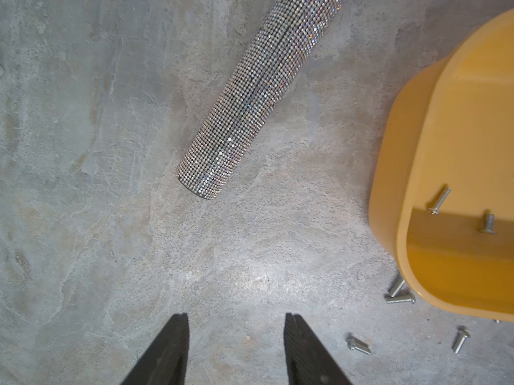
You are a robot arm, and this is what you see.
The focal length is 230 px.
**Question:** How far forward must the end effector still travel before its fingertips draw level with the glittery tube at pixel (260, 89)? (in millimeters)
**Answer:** 106

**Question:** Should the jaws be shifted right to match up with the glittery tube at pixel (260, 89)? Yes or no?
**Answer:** Yes

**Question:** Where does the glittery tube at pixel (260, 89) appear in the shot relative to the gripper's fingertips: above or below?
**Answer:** Above

